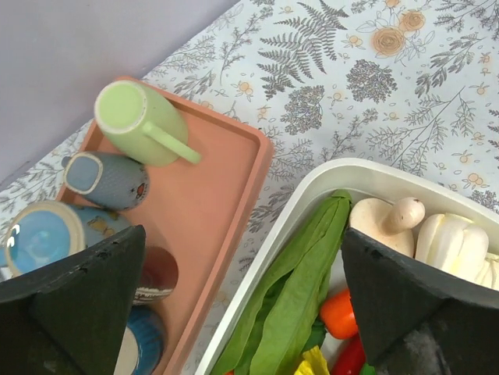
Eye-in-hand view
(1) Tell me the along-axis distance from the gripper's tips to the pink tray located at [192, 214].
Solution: roughly 16.3cm
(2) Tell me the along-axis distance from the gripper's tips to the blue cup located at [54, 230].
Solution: roughly 9.2cm
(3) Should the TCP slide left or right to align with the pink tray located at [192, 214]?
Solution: left
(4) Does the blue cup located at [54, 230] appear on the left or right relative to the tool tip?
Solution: left
